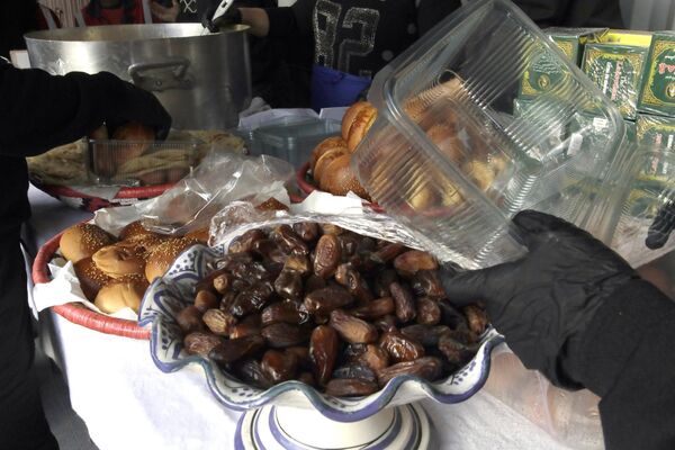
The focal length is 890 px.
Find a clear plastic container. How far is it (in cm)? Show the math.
Pixel: (140, 162)
Edges: (87, 163), (197, 160)
Apparent size = sqrt((197 - 87)**2 + (163 - 160)**2) = 110 px
Physical size ~ 16.8 cm
Depth = focal length * physical size / apparent size = 890 * 16.8 / 110 = 135.9 cm
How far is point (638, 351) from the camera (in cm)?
81.2
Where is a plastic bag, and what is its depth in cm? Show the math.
Pixel: (208, 192)
Edges: (102, 226), (291, 165)
Apparent size = sqrt((291 - 102)**2 + (226 - 165)**2) = 199 px
Physical size ~ 28.8 cm
Depth = focal length * physical size / apparent size = 890 * 28.8 / 199 = 128.8 cm
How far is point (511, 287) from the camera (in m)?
0.862
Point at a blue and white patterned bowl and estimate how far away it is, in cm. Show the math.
Pixel: (287, 390)
Edges: (142, 320), (462, 401)
Apparent size = sqrt((462 - 142)**2 + (401 - 320)**2) = 330 px
Physical size ~ 30.8 cm
Depth = focal length * physical size / apparent size = 890 * 30.8 / 330 = 83.1 cm
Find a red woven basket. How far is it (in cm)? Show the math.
Pixel: (99, 201)
Edges: (37, 188), (172, 186)
Apparent size = sqrt((172 - 37)**2 + (188 - 186)**2) = 135 px
Physical size ~ 20.3 cm
Depth = focal length * physical size / apparent size = 890 * 20.3 / 135 = 133.8 cm
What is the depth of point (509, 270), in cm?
86.7
